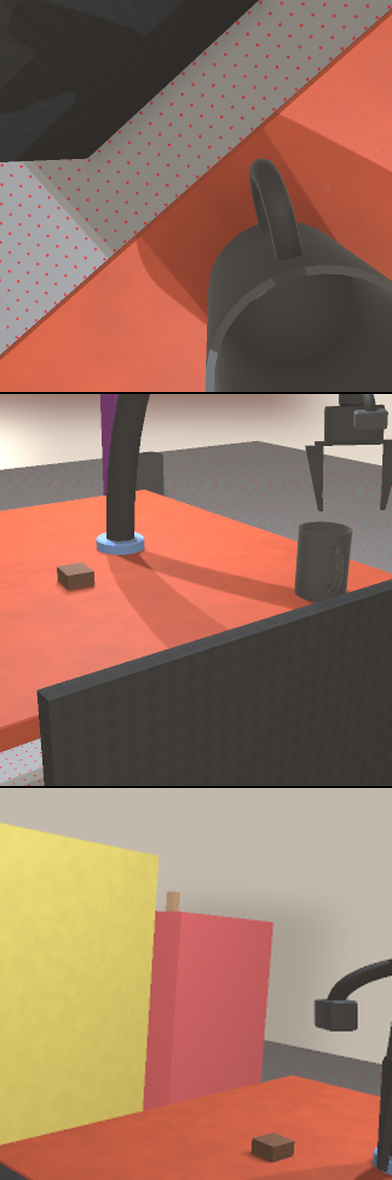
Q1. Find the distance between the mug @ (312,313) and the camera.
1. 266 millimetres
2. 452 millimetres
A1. 1

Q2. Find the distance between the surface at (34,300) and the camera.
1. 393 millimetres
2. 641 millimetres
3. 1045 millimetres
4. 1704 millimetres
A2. 3

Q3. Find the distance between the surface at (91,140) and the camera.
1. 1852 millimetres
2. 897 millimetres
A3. 2

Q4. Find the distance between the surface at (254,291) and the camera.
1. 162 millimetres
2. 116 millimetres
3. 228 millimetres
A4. 1

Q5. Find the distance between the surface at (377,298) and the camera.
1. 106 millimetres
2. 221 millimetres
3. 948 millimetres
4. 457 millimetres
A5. 2

